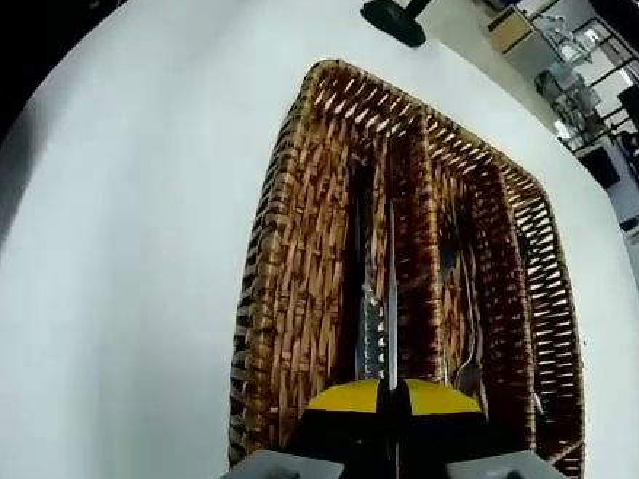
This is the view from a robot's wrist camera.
pixel (290, 222)–pixel (507, 329) distance (metres) = 0.162
nearest pick (pixel (507, 329), pixel (270, 88)) = pixel (507, 329)
pixel (189, 77) range from camera (metres) = 0.192
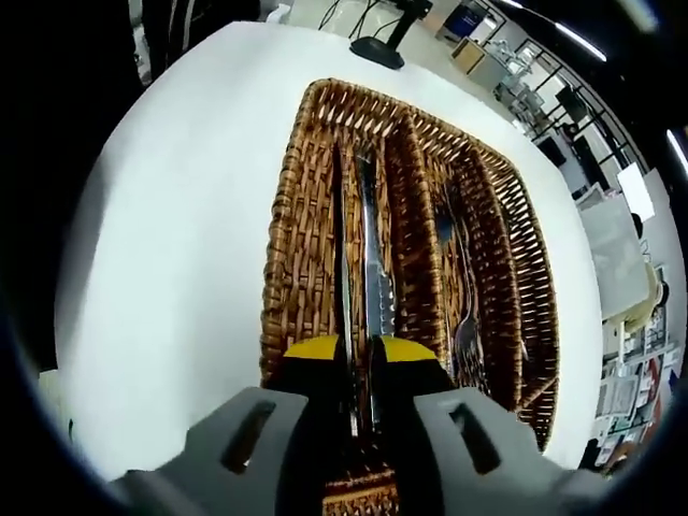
pixel (180, 239)–pixel (417, 129) distance (metres) = 0.215
nearest pick (pixel (417, 129), pixel (180, 239)) = pixel (180, 239)
pixel (419, 330) range from camera (metres) = 0.119
